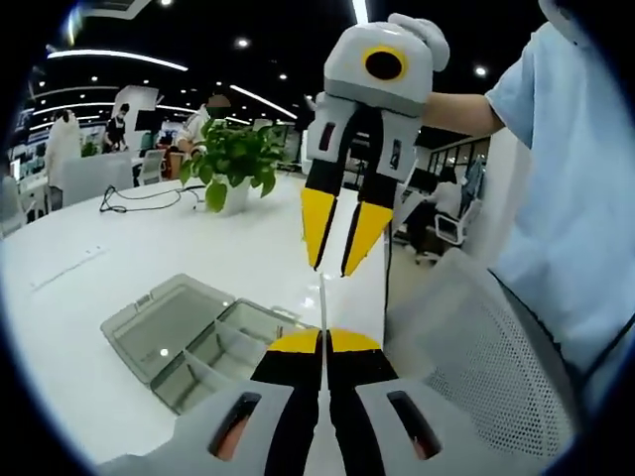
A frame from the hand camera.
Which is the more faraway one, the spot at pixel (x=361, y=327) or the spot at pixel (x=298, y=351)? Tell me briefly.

Looks like the spot at pixel (x=361, y=327).

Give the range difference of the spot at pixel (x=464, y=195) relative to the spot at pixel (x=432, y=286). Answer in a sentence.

Depth difference is 74.3 inches.

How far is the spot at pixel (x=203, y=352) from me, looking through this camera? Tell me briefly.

6.7 inches, roughly.

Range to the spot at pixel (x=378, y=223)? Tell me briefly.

Roughly 4.8 inches.

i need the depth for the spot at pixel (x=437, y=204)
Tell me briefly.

Around 89.1 inches.

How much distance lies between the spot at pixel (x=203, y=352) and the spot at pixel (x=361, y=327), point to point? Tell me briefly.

About 8.7 inches.

